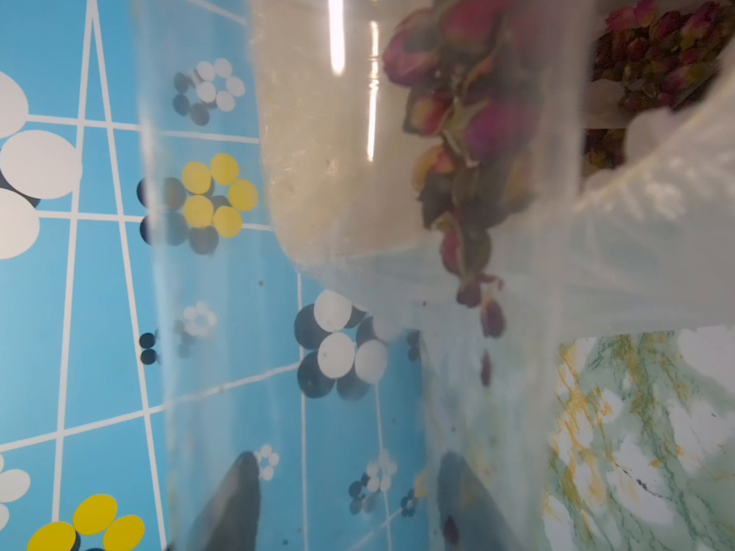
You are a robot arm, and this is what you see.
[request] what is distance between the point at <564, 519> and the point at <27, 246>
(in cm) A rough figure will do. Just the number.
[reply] 54
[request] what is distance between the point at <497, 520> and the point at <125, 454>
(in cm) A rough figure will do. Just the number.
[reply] 36
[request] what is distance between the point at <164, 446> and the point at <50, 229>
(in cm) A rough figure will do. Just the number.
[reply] 22
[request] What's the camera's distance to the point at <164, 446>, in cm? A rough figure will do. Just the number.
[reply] 35
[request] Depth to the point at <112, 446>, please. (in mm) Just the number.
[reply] 320
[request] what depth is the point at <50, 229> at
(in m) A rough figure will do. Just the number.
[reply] 0.29
